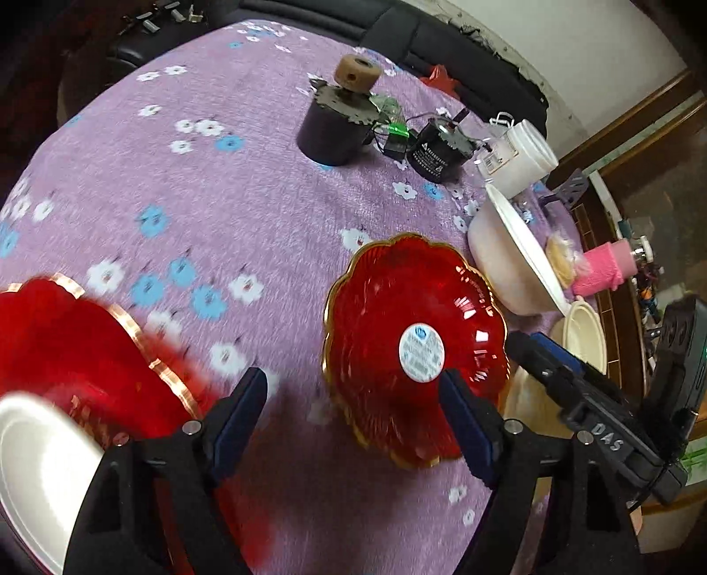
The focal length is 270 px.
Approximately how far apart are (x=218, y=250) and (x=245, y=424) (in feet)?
0.38

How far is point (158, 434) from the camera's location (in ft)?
0.36

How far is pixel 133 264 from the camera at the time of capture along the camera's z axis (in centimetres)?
12.9

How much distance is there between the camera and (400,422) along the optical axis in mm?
166

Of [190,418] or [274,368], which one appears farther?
[274,368]

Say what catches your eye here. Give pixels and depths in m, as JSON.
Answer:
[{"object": "red plate", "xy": [416, 350], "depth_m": 0.197}]

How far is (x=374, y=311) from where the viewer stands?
188 millimetres

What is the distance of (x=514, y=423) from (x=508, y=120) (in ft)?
4.83

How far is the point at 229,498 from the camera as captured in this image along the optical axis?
0.12 metres

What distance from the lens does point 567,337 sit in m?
0.24

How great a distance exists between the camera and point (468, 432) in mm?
81

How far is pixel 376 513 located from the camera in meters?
0.15

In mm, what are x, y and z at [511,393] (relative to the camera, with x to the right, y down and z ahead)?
(127, 76, 181)

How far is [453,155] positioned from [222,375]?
0.924 feet

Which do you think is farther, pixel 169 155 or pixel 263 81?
pixel 263 81

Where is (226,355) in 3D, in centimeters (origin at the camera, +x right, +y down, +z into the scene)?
(-7.3, 3.3, 14.3)

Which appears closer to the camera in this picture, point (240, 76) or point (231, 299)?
point (231, 299)

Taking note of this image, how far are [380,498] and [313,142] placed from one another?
279 millimetres
